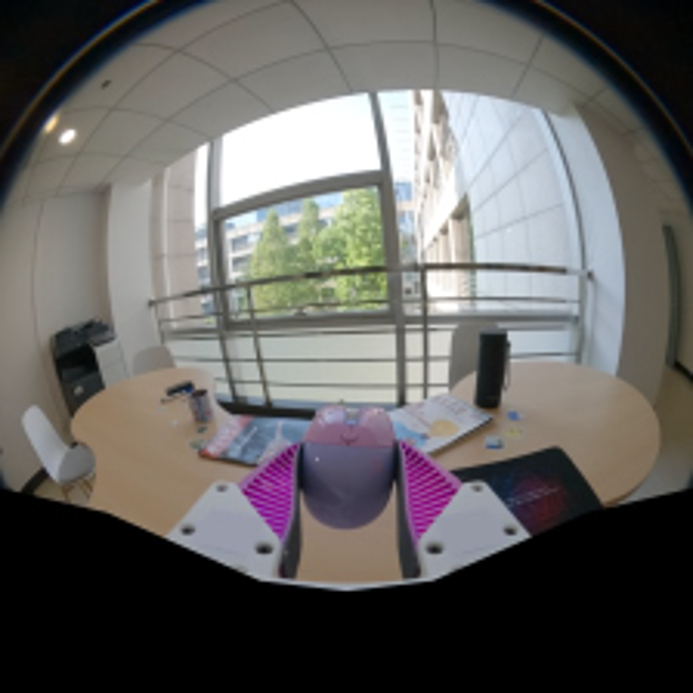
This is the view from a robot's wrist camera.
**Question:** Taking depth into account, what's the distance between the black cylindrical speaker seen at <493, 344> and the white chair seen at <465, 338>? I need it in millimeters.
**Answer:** roughly 764 mm

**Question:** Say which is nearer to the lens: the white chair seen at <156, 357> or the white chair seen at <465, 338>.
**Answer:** the white chair seen at <465, 338>

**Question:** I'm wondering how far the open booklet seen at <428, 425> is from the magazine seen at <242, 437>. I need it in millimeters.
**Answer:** roughly 467 mm

